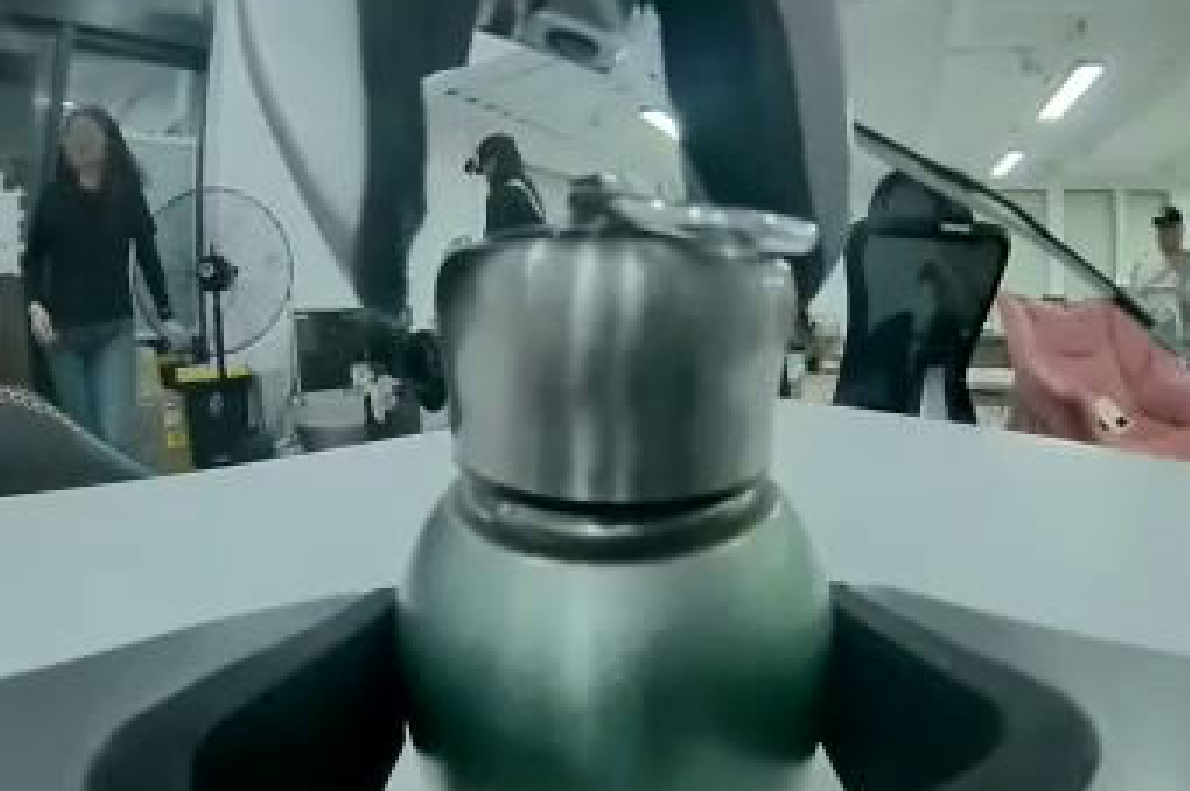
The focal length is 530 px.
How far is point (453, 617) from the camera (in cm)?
7.4
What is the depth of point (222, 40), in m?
2.548
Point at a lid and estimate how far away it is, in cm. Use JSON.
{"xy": [614, 348], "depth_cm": 6.7}
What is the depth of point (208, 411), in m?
2.317
